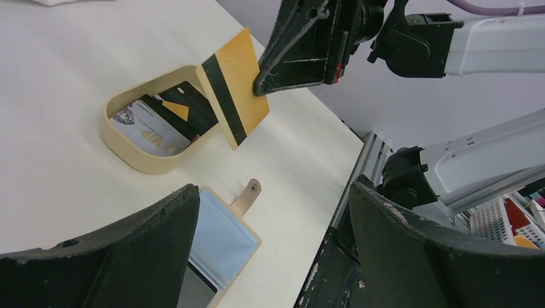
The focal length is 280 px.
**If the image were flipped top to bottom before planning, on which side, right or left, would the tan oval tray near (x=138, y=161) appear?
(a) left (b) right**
(a)

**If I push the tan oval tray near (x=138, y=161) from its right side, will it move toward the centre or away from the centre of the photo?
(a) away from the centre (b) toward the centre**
(a)

